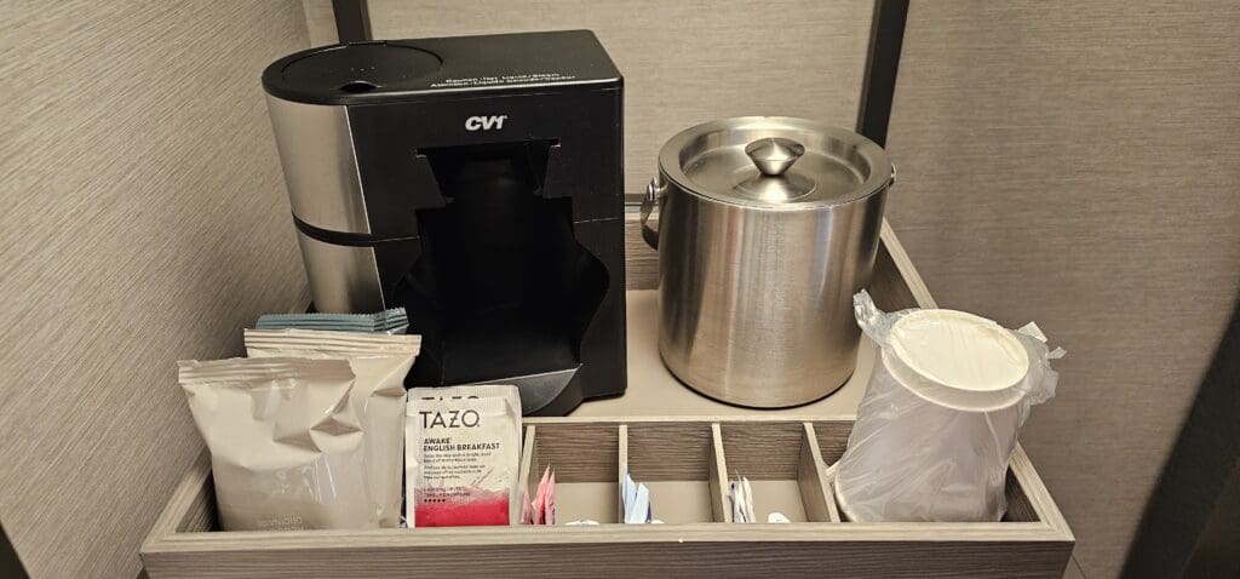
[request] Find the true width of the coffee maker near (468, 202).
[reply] 262 millimeters
